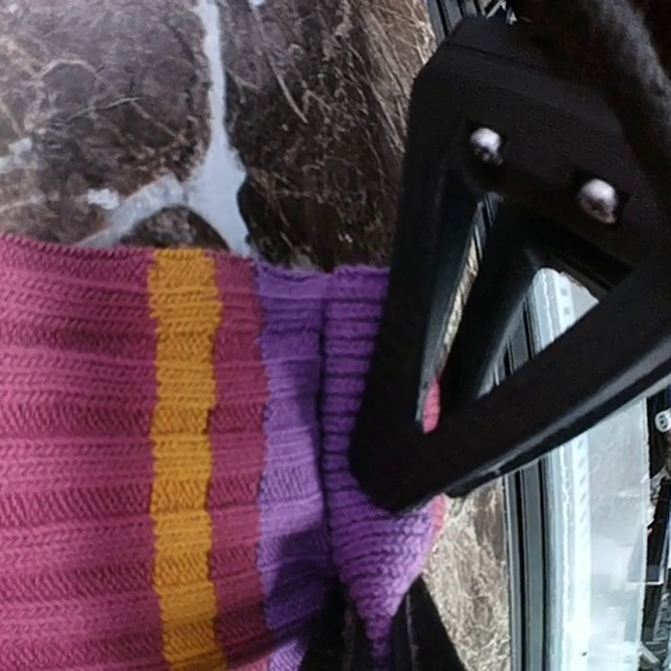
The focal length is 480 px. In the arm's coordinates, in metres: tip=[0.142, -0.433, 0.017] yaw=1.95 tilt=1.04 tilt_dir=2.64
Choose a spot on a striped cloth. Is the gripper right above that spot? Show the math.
Striped cloth: at (148, 502)
Going straight down, the gripper lands at: (349, 584)
Offset right in the image ≈ -0.049 m
Offset up in the image ≈ 0.025 m
Image right, in the arm's axes = (cos(yaw), sin(yaw)) = (cos(1.95), sin(1.95)) = (-0.370, 0.929)
Image up, in the arm's axes = (-sin(yaw), cos(yaw)) = (-0.929, -0.370)
Move = offset right · image right + offset up · image up = -0.049 · (-0.370, 0.929) + 0.025 · (-0.929, -0.370) = (-0.005, -0.055) m
Target = tip + move = (0.142, -0.433) + (-0.005, -0.055) = (0.137, -0.488) m
Length of the move = √((-0.005)² + (-0.055)²) = 0.055 m
Lined up (within 0.02 m)? 0.055 ≥ 0.02, so no
